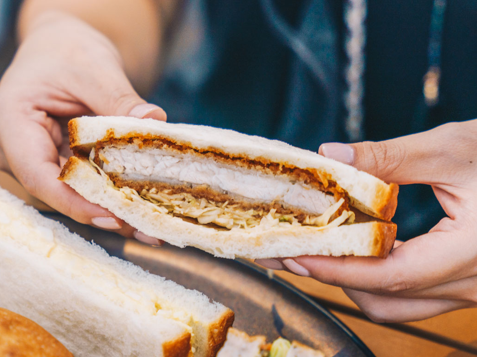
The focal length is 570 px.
- What's the biggest dimension of the white bread slice at (x=226, y=238)? Reply in plain English.
- Somewhere around 11.4 centimetres.
- camera to the sliced pork meat at (x=211, y=177) distance pls
Reply in plain English.
- I'd say 20.7 centimetres.
- Longest visible extent of the sliced pork meat at (x=211, y=177)? Reply in plain English.
- It measures roughly 9.0 centimetres.
